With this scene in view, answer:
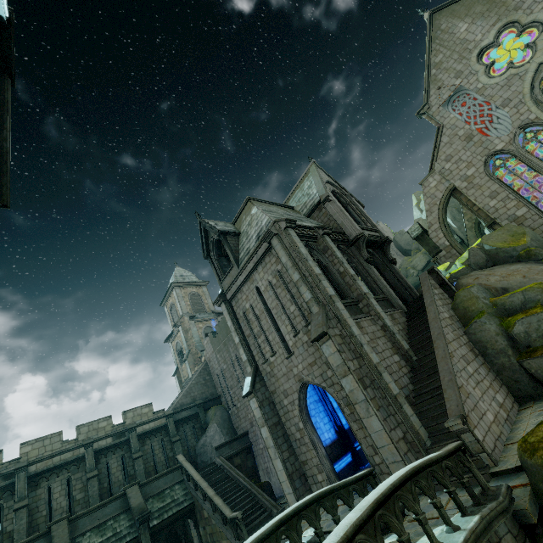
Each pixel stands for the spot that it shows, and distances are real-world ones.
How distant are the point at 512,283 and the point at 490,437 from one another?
9.09 meters

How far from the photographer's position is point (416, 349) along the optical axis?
13586 mm

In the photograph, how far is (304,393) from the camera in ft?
46.7

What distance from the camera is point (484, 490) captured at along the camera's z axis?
6.46 m

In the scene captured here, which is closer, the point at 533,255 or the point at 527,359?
the point at 527,359

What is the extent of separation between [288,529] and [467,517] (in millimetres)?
3898

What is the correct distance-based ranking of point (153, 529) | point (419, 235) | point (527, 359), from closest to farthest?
point (527, 359) → point (153, 529) → point (419, 235)

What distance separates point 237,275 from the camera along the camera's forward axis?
17.8 meters

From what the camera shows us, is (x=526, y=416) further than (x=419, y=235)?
No

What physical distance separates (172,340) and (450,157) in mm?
36382

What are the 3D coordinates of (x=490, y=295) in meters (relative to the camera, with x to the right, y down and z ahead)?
(11.23, 1.24, 13.90)

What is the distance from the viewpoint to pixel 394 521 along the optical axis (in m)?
4.69

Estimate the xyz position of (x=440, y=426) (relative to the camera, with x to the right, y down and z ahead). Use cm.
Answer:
(612, 560, 981)

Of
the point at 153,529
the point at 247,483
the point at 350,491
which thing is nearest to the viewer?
the point at 350,491

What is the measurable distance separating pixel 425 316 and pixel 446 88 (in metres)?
20.2

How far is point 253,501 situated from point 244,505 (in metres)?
0.59

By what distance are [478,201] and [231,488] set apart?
1066 inches

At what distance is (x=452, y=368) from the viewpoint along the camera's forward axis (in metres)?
10.0

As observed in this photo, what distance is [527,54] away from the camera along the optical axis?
2338 cm

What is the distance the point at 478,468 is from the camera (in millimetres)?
7922

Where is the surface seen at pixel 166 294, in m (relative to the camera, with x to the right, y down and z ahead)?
(-15.18, 3.38, 39.34)

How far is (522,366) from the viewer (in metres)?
11.3

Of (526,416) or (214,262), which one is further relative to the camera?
(214,262)
